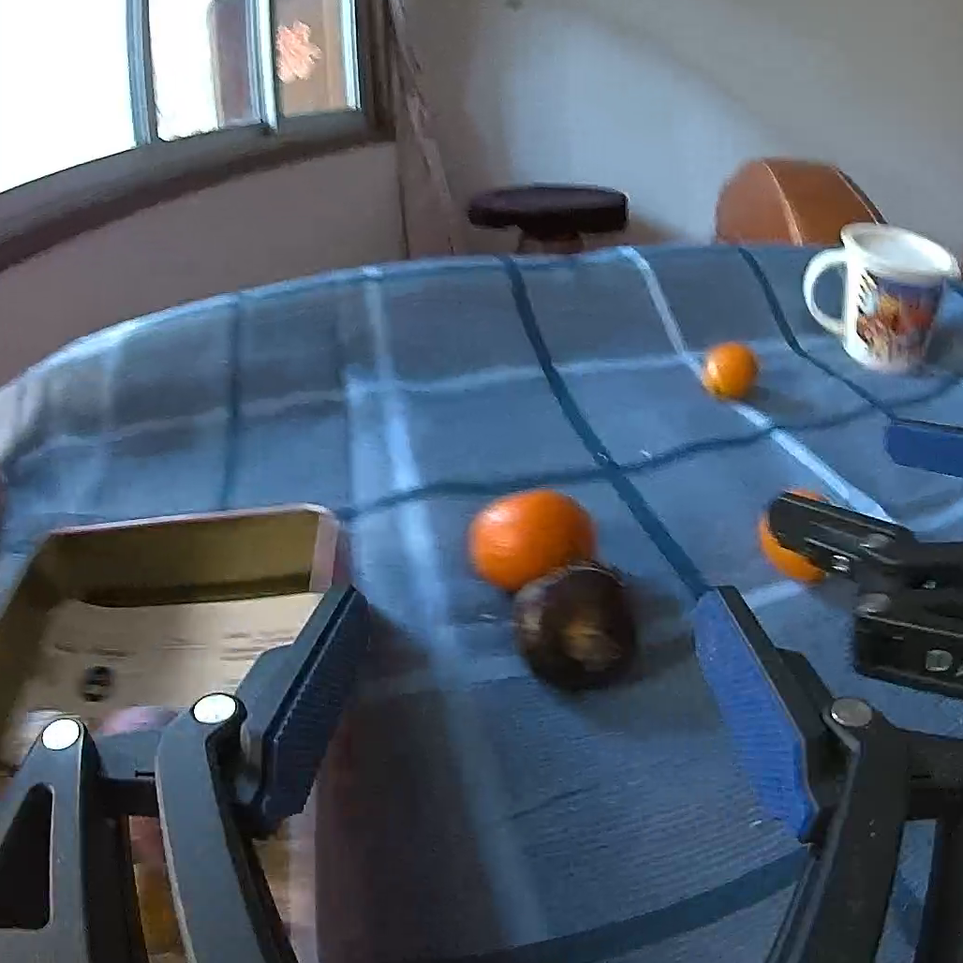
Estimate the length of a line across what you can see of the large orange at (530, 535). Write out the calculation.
Real size ≈ 4.7 cm
Edge pixels: (470, 561), (586, 512)
Apparent size = √((586 - 470)² + (561 - 512)²) = 126 px
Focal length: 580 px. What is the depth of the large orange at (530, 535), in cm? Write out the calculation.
Distance from the camera = focal length × real size / apparent size = 580 × 4.7 / 126 = 21.6 cm
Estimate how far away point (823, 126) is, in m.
1.93
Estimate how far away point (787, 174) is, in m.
1.25
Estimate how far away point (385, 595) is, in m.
0.22
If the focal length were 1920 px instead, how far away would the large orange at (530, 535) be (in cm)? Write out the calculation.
Distance from the camera = focal length × real size / apparent size = 1920 × 4.7 / 126 = 71.6 cm
